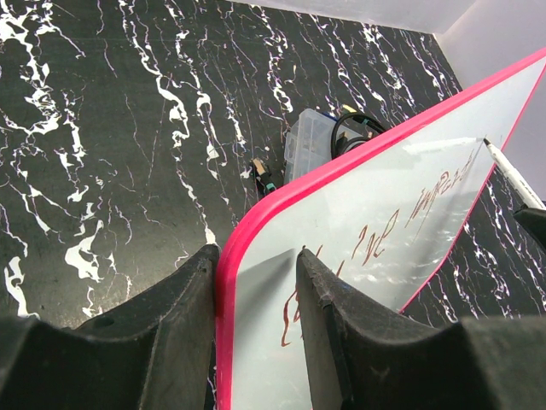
**Question:** For point column 345, row 177 and point column 10, row 116, which is farther from the camera?
**Answer:** point column 10, row 116

**Question:** For point column 273, row 152 and point column 72, row 315, which is farther from the camera?
**Answer:** point column 273, row 152

**Question:** For point column 34, row 252 and point column 328, row 109, which is farther from the camera?
**Answer:** point column 328, row 109

**Question:** From where this photo was taken, how far away is point column 285, row 111?
**Answer:** ~20.8 inches

**Question:** what is distance between point column 34, row 252 and point column 72, row 315
**Answer:** ~2.5 inches

**Question:** Estimate how far point column 345, row 177 lies from point column 10, row 116 in the physical scene.
**Answer:** ~13.4 inches

